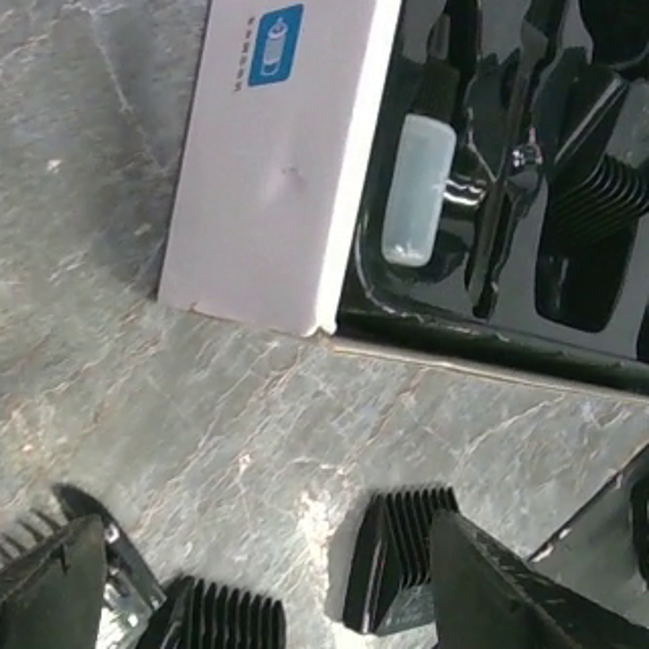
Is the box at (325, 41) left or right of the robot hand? right
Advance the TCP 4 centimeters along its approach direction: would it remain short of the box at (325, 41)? yes
